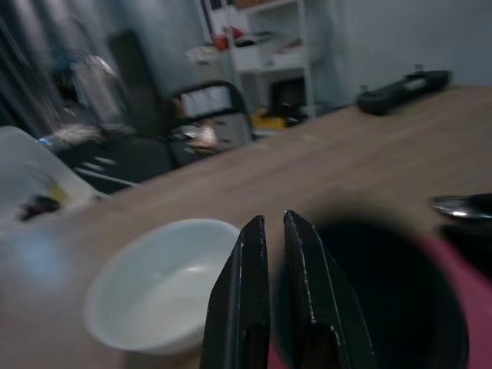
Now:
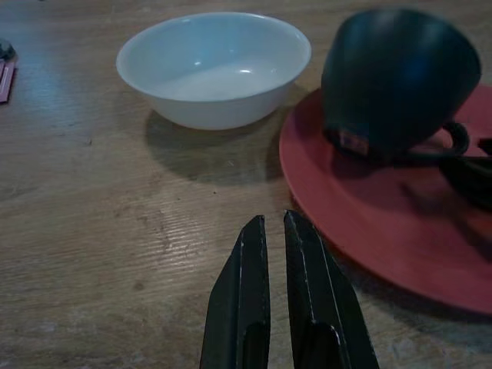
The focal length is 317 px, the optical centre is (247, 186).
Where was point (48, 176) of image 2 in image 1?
out of view
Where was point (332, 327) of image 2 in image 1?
on the gripper
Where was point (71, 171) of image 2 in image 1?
out of view
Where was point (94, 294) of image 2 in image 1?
out of view
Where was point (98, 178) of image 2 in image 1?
out of view
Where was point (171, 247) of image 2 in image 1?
out of view
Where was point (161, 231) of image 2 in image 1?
out of view
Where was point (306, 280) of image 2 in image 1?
on the gripper
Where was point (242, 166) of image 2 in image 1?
out of view
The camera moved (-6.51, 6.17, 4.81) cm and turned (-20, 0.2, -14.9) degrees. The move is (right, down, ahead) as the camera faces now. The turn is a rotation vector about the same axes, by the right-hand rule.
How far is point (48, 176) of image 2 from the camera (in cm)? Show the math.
Same point in image 1: out of view, so can't triangulate
Depth by eye ≈ 22.4 cm
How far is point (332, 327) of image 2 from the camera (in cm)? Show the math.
Same point in image 1: it moves with the camera, so can't triangulate
Depth by eye ≈ 6.2 cm
